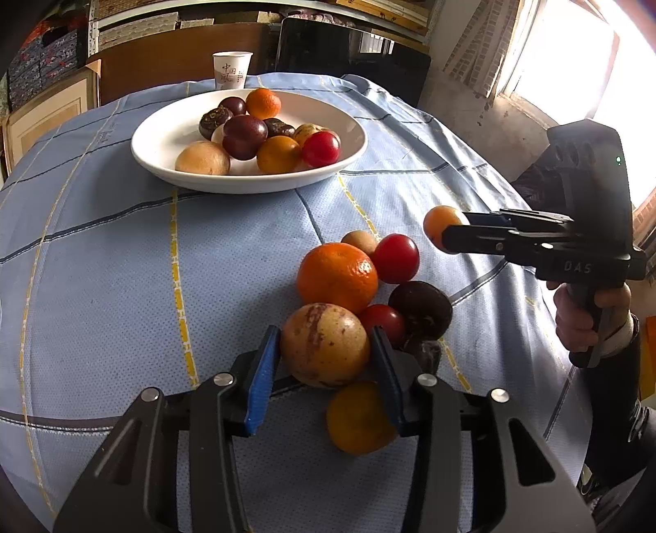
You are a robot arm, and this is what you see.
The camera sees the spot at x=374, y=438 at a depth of 8.9 cm.
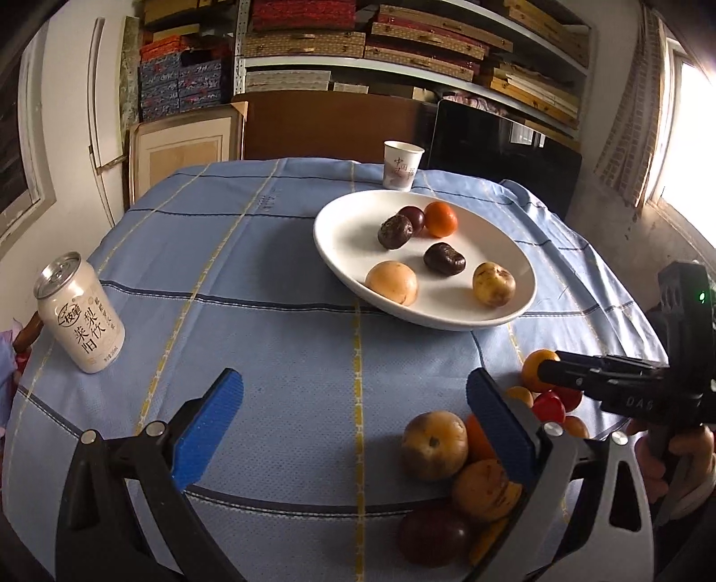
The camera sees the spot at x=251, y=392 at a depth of 17.6 cm.
